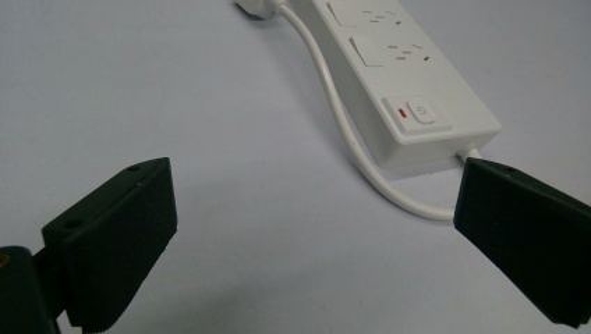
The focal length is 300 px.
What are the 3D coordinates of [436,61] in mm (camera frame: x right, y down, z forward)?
(104, -76, 218)

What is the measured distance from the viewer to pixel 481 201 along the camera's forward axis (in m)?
0.09

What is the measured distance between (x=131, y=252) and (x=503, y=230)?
0.310ft

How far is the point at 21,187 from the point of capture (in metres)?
0.13

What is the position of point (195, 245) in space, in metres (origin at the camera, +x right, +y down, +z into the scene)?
(-0.043, 0.035, 0.132)

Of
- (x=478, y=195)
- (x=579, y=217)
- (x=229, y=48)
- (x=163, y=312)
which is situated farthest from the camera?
(x=229, y=48)

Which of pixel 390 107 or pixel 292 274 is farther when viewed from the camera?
pixel 390 107

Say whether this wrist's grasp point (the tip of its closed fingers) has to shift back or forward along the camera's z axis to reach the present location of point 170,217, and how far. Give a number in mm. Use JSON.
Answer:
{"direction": "back", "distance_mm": 23}

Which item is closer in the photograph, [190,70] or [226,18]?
[190,70]

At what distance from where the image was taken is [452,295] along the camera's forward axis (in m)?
0.14

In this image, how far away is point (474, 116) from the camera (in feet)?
0.63

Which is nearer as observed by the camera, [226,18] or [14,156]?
[14,156]

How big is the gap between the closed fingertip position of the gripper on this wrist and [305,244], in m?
0.04

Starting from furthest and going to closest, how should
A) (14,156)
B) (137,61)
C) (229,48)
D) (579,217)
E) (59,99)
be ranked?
1. (229,48)
2. (137,61)
3. (59,99)
4. (14,156)
5. (579,217)

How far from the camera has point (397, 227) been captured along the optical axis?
0.16 meters

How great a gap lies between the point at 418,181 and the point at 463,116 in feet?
0.17

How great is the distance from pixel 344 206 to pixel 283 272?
48mm

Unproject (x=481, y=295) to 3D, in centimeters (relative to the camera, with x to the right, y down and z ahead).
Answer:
(9.3, 6.4, 14.8)

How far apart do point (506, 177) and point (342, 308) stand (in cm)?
8.6

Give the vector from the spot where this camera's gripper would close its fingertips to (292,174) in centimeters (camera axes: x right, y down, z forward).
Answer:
(-1.2, -0.2, 5.2)

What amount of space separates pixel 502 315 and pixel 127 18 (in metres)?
0.28

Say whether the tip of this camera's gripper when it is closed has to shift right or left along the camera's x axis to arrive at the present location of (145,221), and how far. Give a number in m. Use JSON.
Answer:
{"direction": "left", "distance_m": 0.049}

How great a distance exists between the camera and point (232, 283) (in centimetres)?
12.6

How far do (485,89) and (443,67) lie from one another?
0.06 metres

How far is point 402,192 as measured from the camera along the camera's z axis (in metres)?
0.17

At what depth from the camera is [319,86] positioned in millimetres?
211

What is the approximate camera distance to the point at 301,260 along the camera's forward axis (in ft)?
0.45
